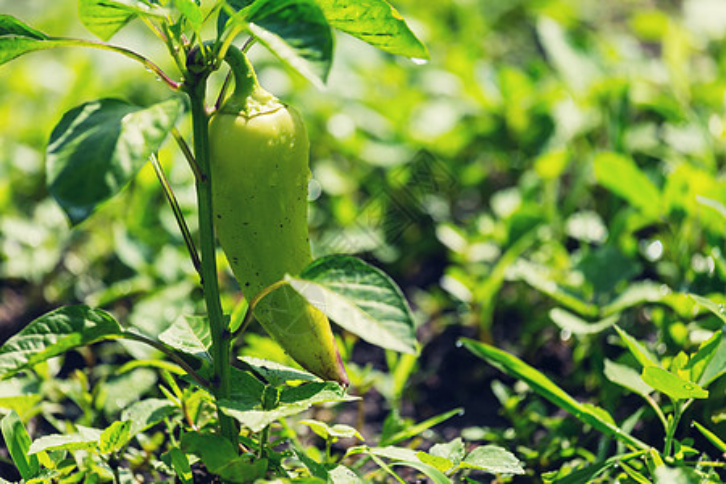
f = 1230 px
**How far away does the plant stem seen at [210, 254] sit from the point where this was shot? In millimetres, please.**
517 millimetres

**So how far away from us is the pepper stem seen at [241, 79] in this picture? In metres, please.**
0.516 metres

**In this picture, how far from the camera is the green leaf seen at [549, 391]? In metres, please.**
0.600 metres

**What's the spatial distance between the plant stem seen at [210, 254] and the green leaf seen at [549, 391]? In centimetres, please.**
18.9 centimetres

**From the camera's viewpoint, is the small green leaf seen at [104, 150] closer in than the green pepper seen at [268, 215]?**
yes

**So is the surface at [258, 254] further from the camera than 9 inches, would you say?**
yes

